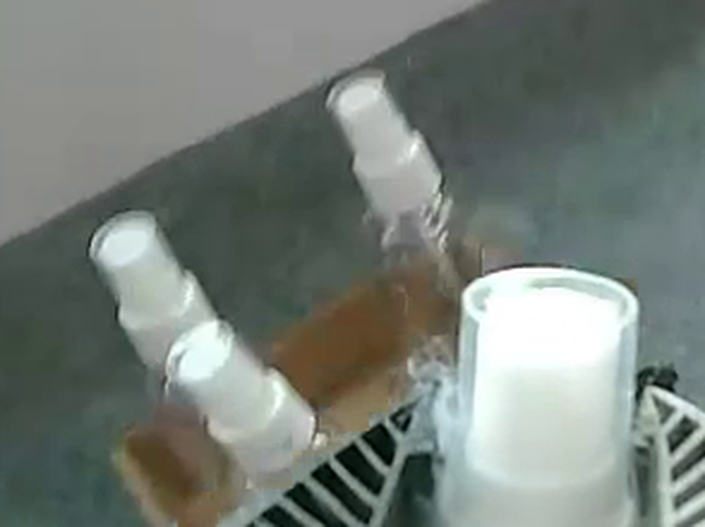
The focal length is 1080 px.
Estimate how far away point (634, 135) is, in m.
0.494
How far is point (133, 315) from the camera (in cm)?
29.5
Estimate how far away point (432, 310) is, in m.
0.394
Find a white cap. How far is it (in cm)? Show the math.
Position in the image: (396, 173)
Endpoints: (349, 77), (416, 210)
Size in the image = sqrt((416 - 349)^2 + (210 - 77)^2) = 149 px
True size: about 4.5 cm
Depth = focal length * true size / size in the image = 1080 * 4.5 / 149 = 32.6 cm
